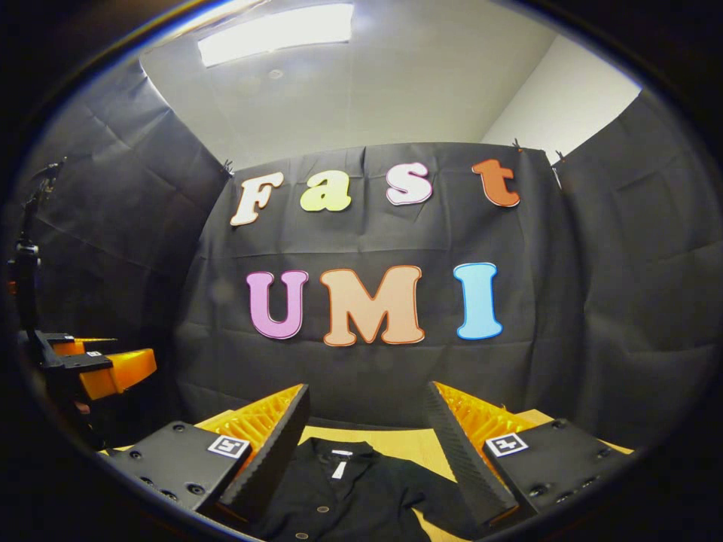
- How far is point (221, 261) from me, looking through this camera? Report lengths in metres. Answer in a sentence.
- It's 1.031 m away.
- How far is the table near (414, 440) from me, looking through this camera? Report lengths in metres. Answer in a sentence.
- It's 0.561 m away.
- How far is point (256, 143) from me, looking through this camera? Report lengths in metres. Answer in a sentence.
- It's 1.857 m away.
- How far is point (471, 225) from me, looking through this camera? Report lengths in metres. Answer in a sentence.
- It's 0.855 m away.
